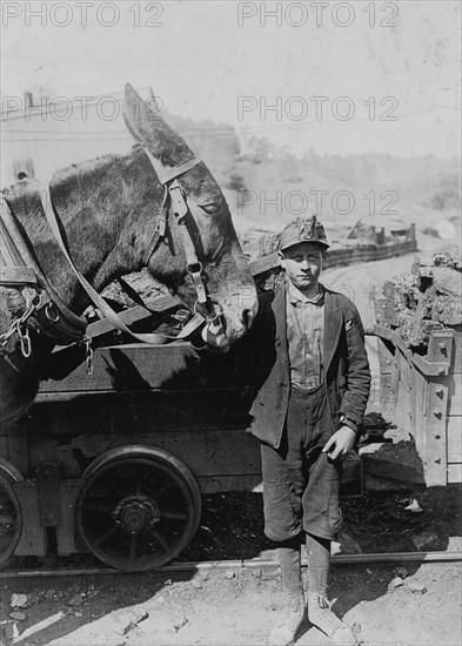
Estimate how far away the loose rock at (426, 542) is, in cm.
441.8
